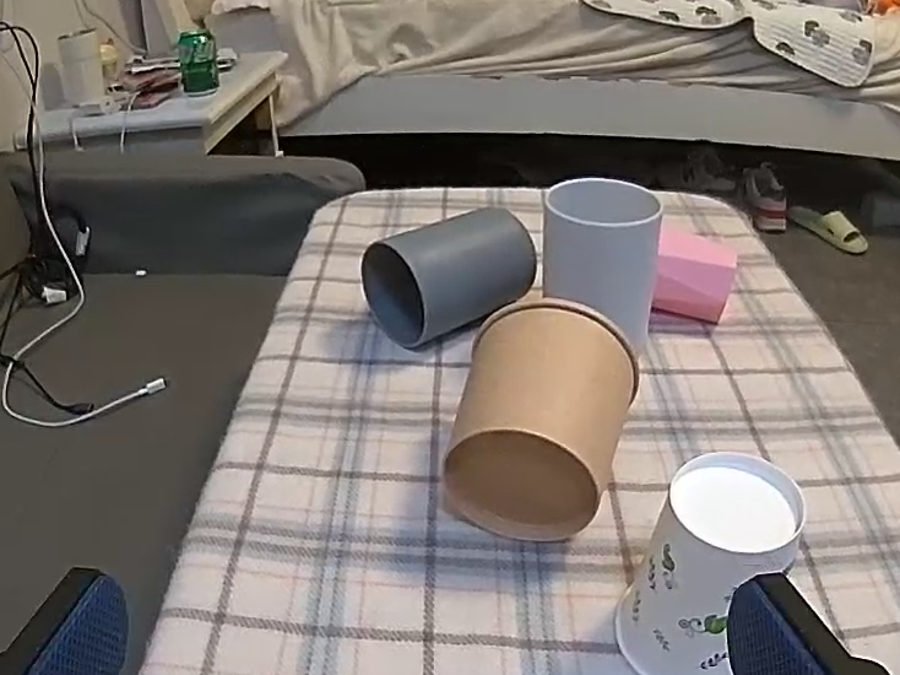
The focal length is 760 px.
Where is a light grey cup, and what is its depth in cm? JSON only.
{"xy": [578, 253], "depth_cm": 42.0}
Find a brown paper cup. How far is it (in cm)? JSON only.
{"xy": [551, 385], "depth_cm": 32.9}
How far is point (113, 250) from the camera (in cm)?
103.0
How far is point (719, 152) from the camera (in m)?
1.873
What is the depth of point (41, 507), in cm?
65.2
